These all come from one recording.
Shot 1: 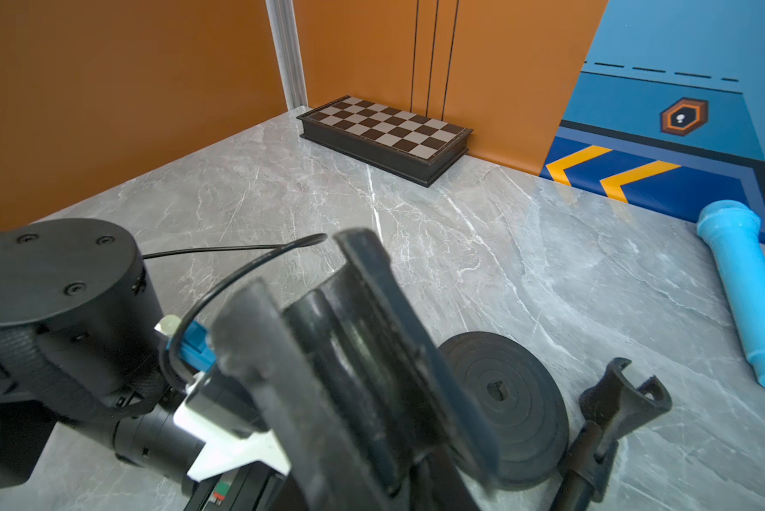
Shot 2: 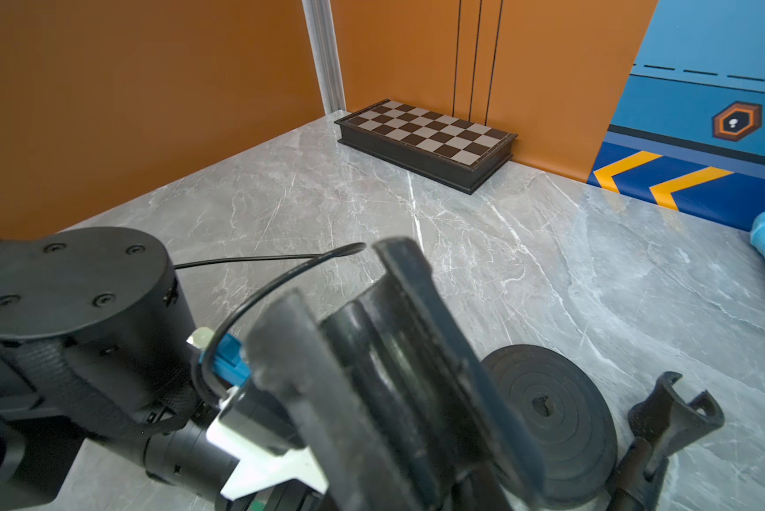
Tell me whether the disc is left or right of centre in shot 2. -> right
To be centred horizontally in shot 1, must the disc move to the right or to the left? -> left
